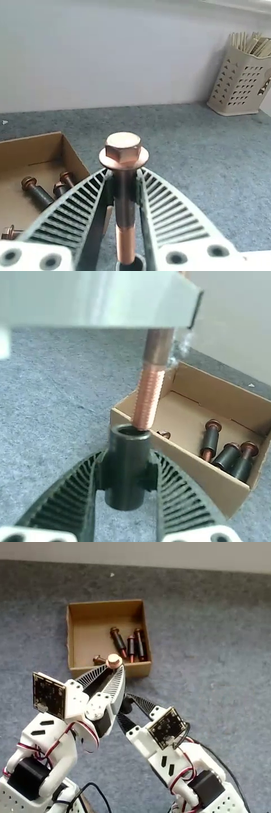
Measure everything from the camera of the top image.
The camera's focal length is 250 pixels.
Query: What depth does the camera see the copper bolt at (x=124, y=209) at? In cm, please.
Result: The camera is 12.6 cm from the copper bolt at (x=124, y=209).
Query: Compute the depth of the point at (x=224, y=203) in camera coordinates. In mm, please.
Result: The depth is 403 mm.
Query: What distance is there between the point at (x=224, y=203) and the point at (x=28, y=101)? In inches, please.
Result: Best guess: 15.3 in.
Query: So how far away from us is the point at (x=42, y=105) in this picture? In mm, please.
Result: Its depth is about 493 mm.
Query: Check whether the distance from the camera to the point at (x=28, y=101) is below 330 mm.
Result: No
